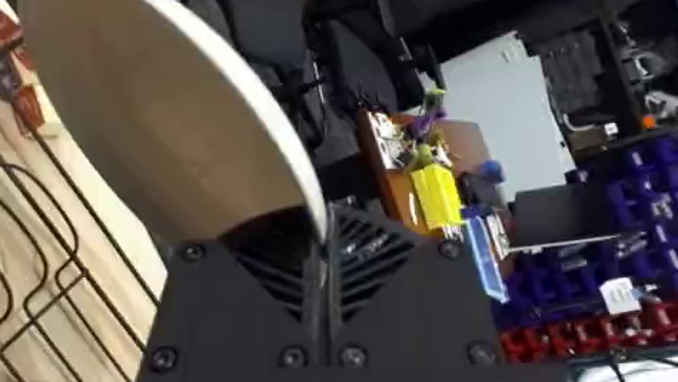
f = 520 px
Determine whether the spot at pixel (435, 289) is positioned at a distance of less than 0.087 metres from the camera.
no

Identify whichever of the spot at pixel (665, 273) and the spot at pixel (468, 285) lies farther from the camera.
spot at pixel (665, 273)

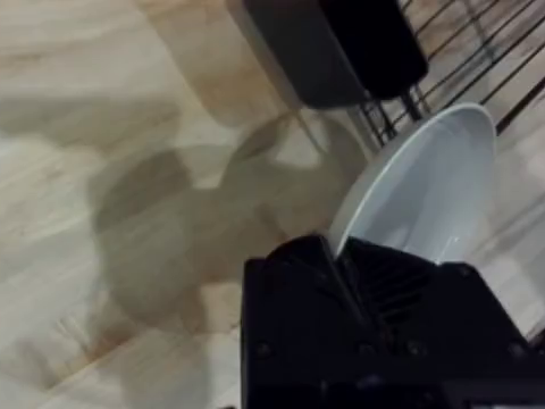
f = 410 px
Determine whether the spot at pixel (481, 46) is positioned at a distance of less than 0.7 metres from the camera.
yes

Identify whichever of the spot at pixel (495, 84) and the spot at pixel (148, 376) lies farther from the camera.
spot at pixel (495, 84)

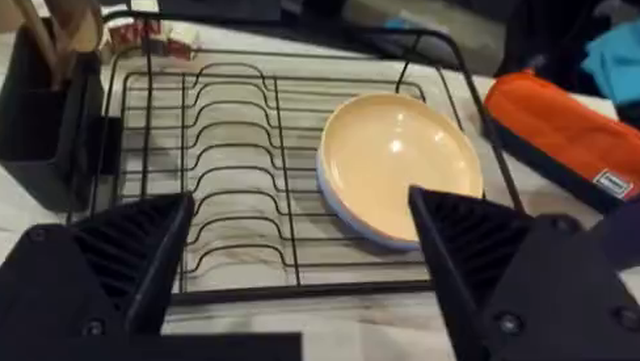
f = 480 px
Determine whether the spot at pixel (303, 205) is positioned at a distance of less than 0.8 metres from the camera.
yes

Identify whichever of the spot at pixel (80, 45) and the spot at pixel (84, 142) lies farther from the camera.
spot at pixel (84, 142)

